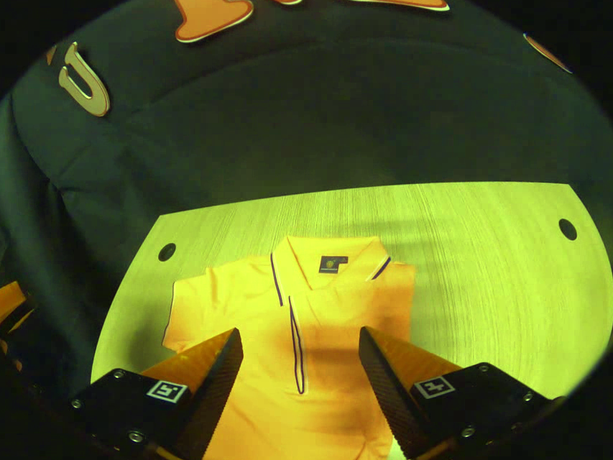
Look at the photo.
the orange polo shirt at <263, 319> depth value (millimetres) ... 295
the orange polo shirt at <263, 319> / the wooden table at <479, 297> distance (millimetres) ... 304
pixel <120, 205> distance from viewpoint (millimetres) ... 504
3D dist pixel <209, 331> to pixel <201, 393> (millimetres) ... 274
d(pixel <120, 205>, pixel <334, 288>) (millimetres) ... 632
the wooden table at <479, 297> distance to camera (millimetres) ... 235
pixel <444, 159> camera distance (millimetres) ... 345
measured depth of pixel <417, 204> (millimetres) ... 383
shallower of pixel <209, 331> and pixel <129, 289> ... pixel <209, 331>
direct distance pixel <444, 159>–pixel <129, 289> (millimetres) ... 746
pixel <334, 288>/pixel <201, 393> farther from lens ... pixel <334, 288>
